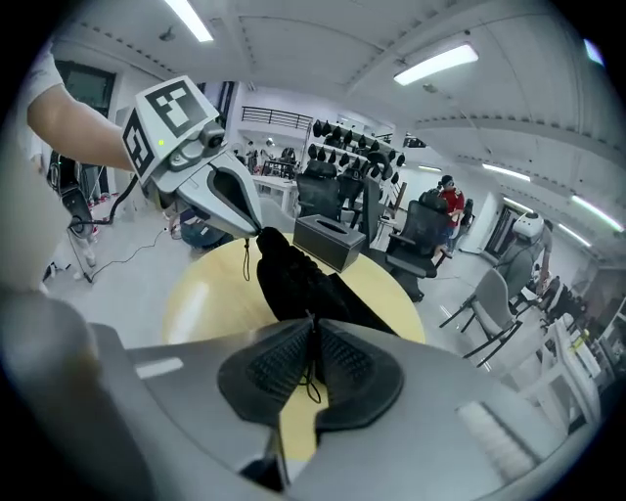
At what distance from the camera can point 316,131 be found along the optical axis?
6.760 ft

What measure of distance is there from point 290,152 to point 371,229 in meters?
3.33

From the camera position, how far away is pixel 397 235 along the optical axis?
4.011ft

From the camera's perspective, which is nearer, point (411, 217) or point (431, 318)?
point (431, 318)

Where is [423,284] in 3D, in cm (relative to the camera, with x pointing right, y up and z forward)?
(153.1, -54.9, 182.5)

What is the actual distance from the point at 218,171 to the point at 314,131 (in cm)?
261.6

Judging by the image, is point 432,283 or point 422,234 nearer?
point 422,234

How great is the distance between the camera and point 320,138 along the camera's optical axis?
2.31 metres

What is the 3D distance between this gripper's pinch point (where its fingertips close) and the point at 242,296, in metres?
0.24

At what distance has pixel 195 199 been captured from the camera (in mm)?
120

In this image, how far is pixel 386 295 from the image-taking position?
379mm

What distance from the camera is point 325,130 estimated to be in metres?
2.07

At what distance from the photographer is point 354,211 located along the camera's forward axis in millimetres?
1421

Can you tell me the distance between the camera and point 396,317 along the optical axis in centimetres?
31.3

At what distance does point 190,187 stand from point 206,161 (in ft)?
0.13

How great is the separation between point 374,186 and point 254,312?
953 mm

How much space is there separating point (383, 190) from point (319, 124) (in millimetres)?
1836

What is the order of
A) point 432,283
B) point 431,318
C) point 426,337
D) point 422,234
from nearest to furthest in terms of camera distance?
point 426,337 < point 431,318 < point 422,234 < point 432,283

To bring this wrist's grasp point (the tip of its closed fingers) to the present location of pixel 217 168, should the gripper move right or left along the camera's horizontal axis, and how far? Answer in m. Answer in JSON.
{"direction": "left", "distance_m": 0.111}

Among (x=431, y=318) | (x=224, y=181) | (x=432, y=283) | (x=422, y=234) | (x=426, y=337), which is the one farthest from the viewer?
(x=432, y=283)

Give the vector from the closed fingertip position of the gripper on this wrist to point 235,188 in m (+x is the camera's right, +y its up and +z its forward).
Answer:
(-0.101, 0.129, 0.066)

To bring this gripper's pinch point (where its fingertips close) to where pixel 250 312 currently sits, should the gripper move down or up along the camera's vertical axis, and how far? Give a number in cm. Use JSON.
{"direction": "down", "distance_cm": 7.5}

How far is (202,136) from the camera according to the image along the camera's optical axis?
10.7 cm

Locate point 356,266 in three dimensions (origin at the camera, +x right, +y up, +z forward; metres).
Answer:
(0.130, -0.067, 0.470)

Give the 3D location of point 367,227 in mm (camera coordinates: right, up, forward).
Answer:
(302, 112, 852)

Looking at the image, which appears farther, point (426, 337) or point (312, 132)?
point (312, 132)

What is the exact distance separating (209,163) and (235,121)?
8486 millimetres
